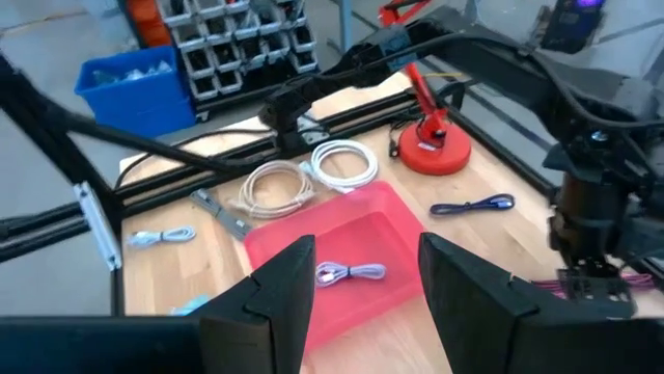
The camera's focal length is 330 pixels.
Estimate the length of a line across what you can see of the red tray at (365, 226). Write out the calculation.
Actual size ≈ 18.8 cm
Edge pixels: (316, 205), (374, 316)
Size in the image = √((374 - 316)² + (316 - 205)²) = 125 px
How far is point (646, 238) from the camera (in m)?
0.32
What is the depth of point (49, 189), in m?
1.87
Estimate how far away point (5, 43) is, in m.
3.24
